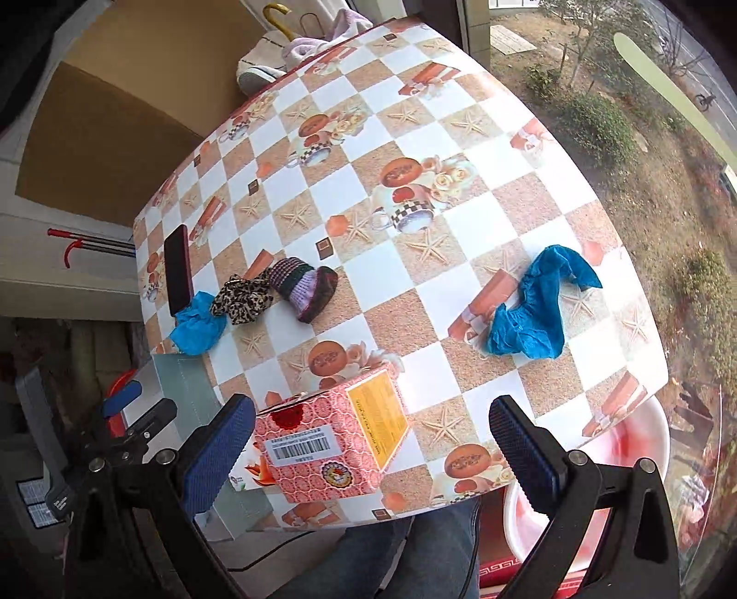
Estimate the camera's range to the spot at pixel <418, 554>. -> 37.6 cm
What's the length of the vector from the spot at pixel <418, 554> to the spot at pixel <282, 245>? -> 56.8 cm
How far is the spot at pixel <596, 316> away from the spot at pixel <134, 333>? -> 205.0 cm
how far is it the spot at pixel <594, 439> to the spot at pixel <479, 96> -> 46.9 cm
